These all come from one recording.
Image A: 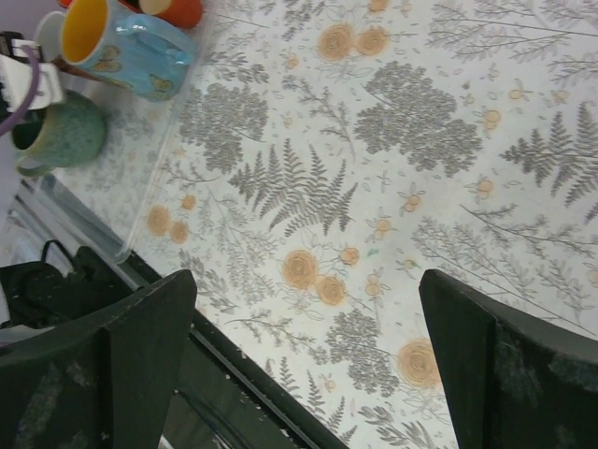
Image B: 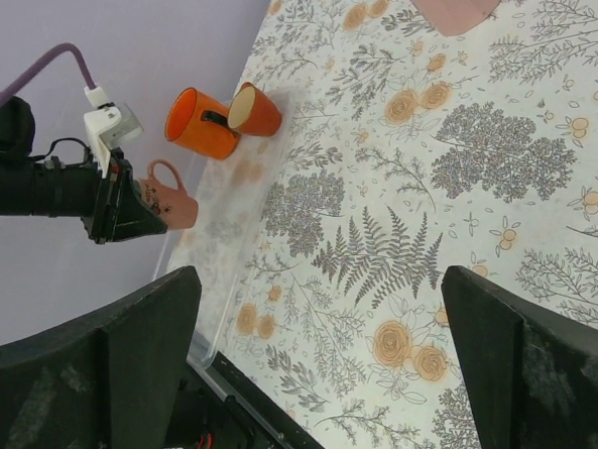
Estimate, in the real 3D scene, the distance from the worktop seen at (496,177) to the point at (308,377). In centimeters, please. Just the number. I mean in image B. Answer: 25.7
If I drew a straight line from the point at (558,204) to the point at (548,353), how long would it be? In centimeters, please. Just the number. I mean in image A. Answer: 29.0
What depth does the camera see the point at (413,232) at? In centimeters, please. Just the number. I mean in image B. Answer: 39.1
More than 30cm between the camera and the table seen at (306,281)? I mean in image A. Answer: yes
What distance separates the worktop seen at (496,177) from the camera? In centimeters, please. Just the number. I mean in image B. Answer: 34.7
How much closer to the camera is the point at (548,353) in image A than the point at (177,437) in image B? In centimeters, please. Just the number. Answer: 42.3
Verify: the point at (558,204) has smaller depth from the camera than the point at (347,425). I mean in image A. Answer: yes
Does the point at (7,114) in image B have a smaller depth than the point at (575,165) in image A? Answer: no
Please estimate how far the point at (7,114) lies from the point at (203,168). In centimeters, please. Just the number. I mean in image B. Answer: 34.4
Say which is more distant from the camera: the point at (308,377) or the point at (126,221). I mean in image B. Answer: point at (126,221)
